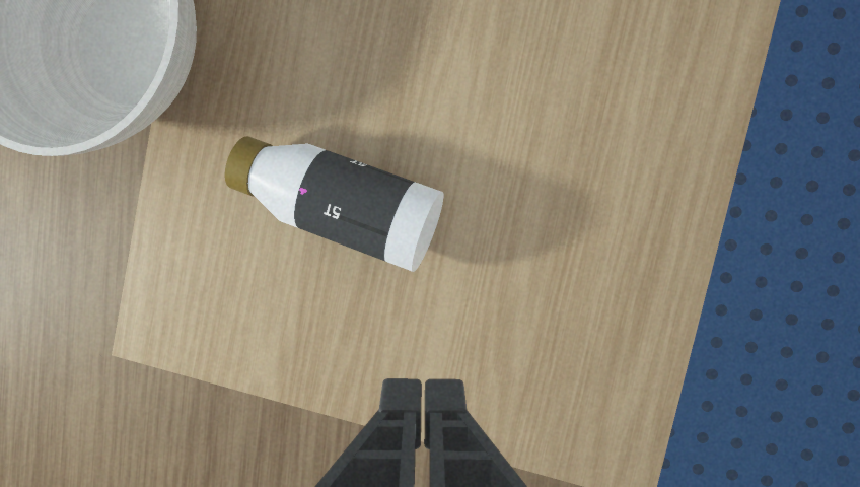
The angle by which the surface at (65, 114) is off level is 58 deg.
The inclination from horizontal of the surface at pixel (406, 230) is 3 deg.
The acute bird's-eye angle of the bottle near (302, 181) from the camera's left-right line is 20 deg.
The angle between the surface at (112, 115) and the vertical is 37 deg.
